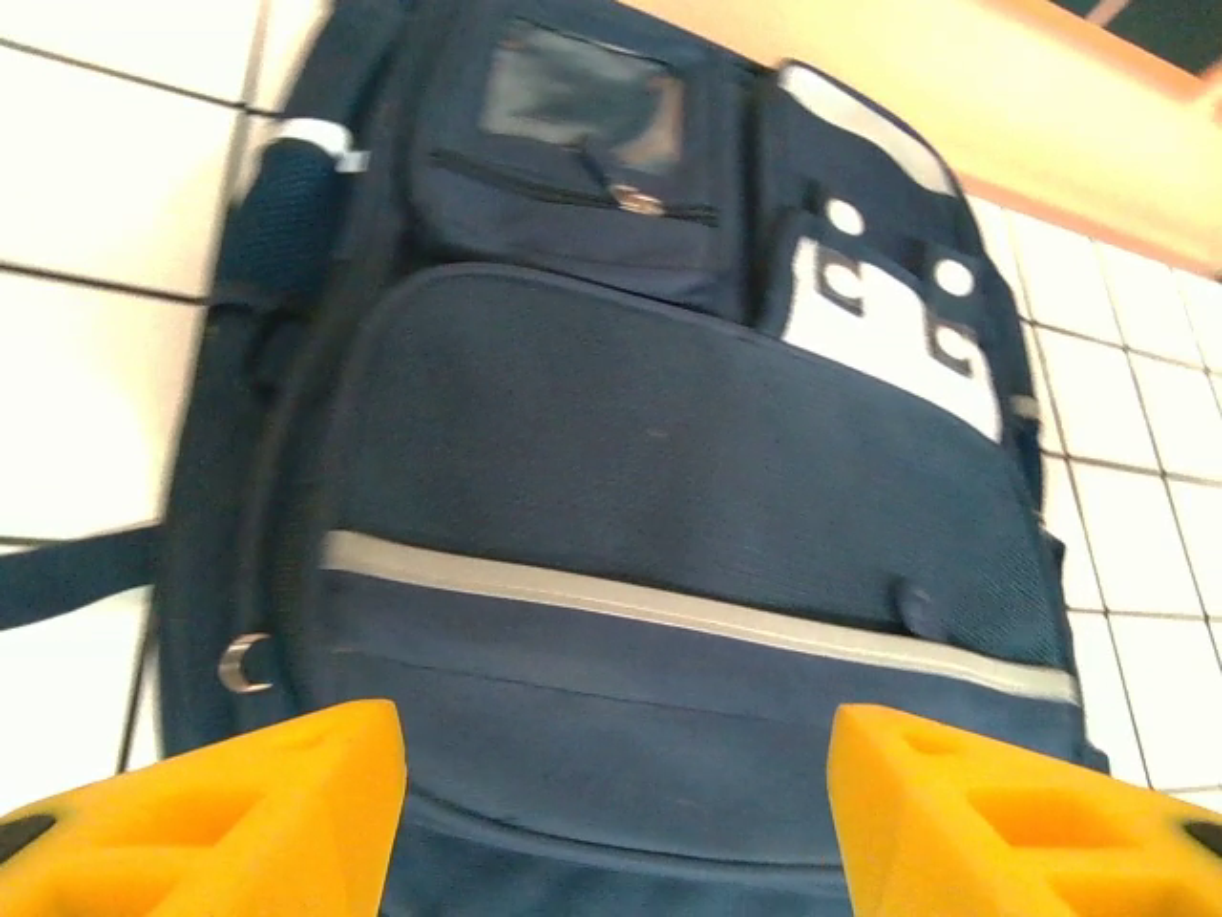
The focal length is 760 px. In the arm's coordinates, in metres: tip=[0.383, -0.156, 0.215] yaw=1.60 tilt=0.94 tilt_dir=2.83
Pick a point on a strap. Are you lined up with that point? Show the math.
Strap: pixel (62, 577)
Going straight down, the gripper lands at: (448, 758)
Offset right in the image ≈ -0.103 m
Offset up in the image ≈ 0.054 m
Image right, in the arm's axes = (cos(yaw), sin(yaw)) = (cos(1.60), sin(1.60)) = (-0.029, 1.000)
Image up, in the arm's axes = (-sin(yaw), cos(yaw)) = (-1.000, -0.029)
Move = offset right × image right + offset up × image up = -0.103 × (-0.029, 1.000) + 0.054 × (-1.000, -0.029) = (-0.051, -0.105) m
Target = tip + move = (0.383, -0.156) + (-0.051, -0.105) = (0.332, -0.261) m
Distance to move = √((-0.051)² + (-0.105)²) = 0.117 m
Lined up (within 0.02 m)? 0.117 ≥ 0.02, so no
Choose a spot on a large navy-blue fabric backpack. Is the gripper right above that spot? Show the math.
Large navy-blue fabric backpack: pixel (613, 425)
Going straight down, the gripper lands at: (448, 758)
Offset right in the image ≈ 0.041 m
Offset up in the image ≈ 0.091 m
Image right, in the arm's axes = (cos(yaw), sin(yaw)) = (cos(1.60), sin(1.60)) = (-0.029, 1.000)
Image up, in the arm's axes = (-sin(yaw), cos(yaw)) = (-1.000, -0.029)
Move = offset right × image right + offset up × image up = 0.041 × (-0.029, 1.000) + 0.091 × (-1.000, -0.029) = (-0.092, 0.038) m
Target = tip + move = (0.383, -0.156) + (-0.092, 0.038) = (0.291, -0.118) m
Distance to move = √((-0.092)² + 0.038²) = 0.100 m
Lined up (within 0.02 m)? 0.100 ≥ 0.02, so no
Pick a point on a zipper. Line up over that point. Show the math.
Zipper: pixel (621, 195)
Going straight down, the gripper lands at: (448, 758)
Offset right in the image ≈ 0.052 m
Offset up in the image ≈ 0.194 m
Image right, in the arm's axes = (cos(yaw), sin(yaw)) = (cos(1.60), sin(1.60)) = (-0.029, 1.000)
Image up, in the arm's axes = (-sin(yaw), cos(yaw)) = (-1.000, -0.029)
Move = offset right × image right + offset up × image up = 0.052 × (-0.029, 1.000) + 0.194 × (-1.000, -0.029) = (-0.196, 0.046) m
Target = tip + move = (0.383, -0.156) + (-0.196, 0.046) = (0.187, -0.110) m
Distance to move = √((-0.196)² + 0.046²) = 0.201 m
Lined up to begin with (within 0.02 m)? 0.201 ≥ 0.02, so no
